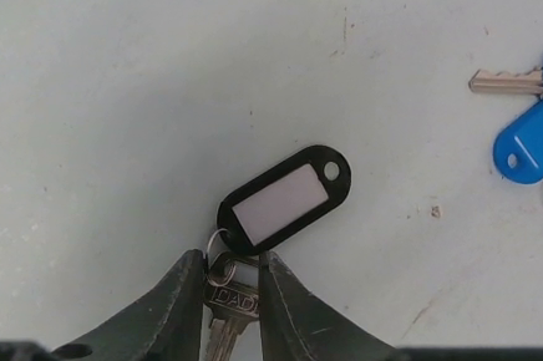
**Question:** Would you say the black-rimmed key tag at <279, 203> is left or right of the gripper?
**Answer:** right

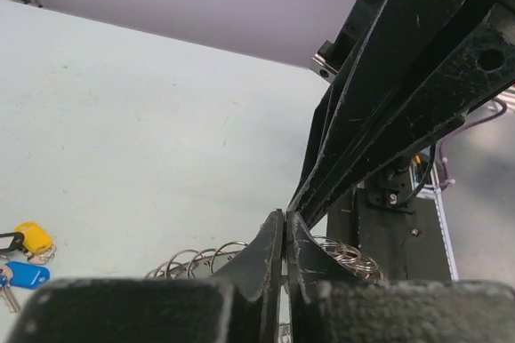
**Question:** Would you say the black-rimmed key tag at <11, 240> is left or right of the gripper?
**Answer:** left

